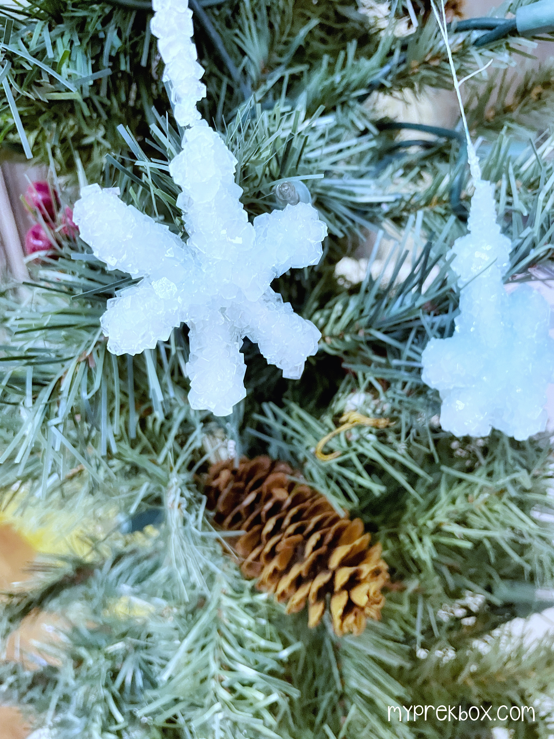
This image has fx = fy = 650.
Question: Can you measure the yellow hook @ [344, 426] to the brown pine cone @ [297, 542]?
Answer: Around 4.2 cm.

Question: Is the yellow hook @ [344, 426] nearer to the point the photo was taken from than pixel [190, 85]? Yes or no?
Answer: No.

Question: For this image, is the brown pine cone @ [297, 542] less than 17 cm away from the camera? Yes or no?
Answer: No.

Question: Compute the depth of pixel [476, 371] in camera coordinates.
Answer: Around 19.2 cm.

